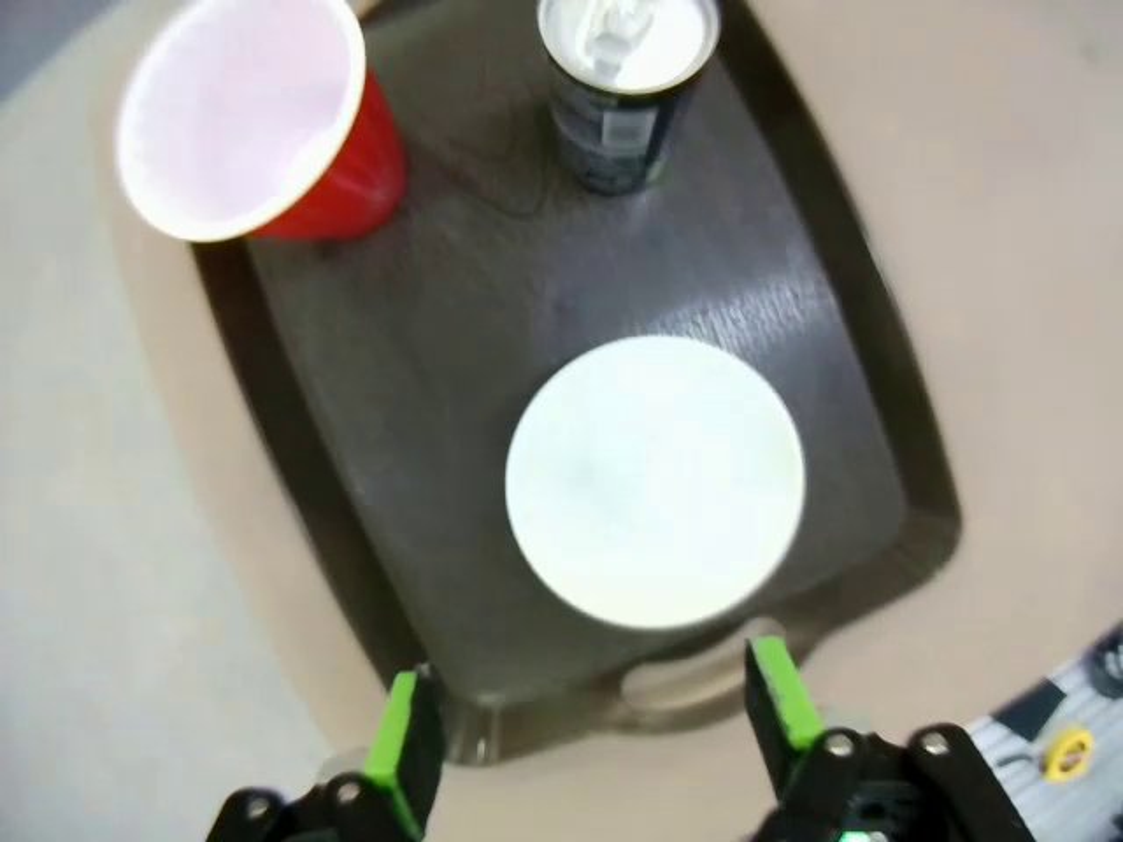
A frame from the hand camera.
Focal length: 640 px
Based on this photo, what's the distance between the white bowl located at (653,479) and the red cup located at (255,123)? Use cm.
20.9 cm
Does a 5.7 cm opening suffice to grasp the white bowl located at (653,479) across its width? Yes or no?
No
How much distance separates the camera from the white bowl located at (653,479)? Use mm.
Depth: 237 mm.
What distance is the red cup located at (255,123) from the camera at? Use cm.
Maybe 21.0 cm.
